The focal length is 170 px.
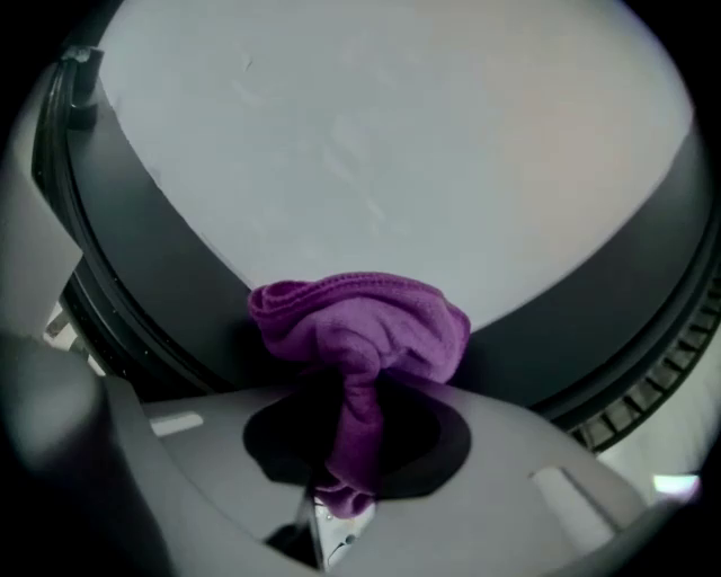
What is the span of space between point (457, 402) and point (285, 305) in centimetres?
9.7

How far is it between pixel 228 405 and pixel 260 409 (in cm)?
1.3

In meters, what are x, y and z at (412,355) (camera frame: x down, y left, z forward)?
(0.042, -0.030, 0.095)

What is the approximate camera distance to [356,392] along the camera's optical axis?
84 millimetres

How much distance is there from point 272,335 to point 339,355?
4.5cm

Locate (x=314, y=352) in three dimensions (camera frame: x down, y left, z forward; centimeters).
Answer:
(3.9, 2.8, 9.5)

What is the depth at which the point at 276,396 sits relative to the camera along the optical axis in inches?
2.24

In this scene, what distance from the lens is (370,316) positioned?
3.68 inches

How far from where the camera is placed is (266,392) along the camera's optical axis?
0.058m

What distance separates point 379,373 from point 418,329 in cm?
3.4

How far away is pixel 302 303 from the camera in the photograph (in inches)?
3.64

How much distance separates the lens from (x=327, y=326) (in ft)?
0.292

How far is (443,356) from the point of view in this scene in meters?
0.098

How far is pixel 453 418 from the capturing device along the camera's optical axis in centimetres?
4.6

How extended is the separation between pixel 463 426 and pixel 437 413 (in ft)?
0.037

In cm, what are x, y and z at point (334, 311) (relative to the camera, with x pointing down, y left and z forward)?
(1.4, 1.5, 9.0)

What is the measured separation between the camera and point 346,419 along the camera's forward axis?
0.078m
